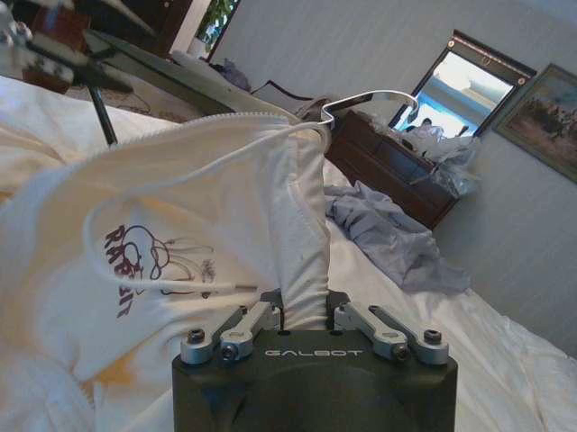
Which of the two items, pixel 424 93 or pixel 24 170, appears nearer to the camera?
pixel 24 170

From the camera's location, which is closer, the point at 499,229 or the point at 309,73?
the point at 499,229

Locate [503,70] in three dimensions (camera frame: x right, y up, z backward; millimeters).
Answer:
(1789, 1208, -2852)

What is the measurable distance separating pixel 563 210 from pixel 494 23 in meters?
1.62

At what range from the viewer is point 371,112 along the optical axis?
338.4cm

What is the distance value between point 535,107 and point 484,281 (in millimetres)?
1479

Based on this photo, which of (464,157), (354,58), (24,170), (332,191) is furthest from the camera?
(354,58)

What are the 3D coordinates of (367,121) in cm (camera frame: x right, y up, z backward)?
(70.0, 81.4, -297.1)

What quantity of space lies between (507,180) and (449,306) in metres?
2.44

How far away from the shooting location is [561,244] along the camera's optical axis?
2.76 metres

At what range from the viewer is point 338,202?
3.164ft

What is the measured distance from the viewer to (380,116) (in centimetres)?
331.3

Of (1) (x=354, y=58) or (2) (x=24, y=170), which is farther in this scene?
(1) (x=354, y=58)

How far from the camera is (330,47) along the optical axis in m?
3.60

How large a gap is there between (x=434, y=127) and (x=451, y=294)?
2.15 metres

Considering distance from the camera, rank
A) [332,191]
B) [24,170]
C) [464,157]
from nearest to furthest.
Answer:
1. [24,170]
2. [332,191]
3. [464,157]

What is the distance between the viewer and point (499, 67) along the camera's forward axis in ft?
9.38

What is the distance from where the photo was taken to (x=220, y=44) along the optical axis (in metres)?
4.24

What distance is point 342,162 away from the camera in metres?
3.10

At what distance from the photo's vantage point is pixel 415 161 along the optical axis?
2795mm

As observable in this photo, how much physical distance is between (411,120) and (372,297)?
9.529 feet

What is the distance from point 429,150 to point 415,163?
0.20m

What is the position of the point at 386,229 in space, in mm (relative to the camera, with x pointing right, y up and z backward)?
(279, -30, -966)
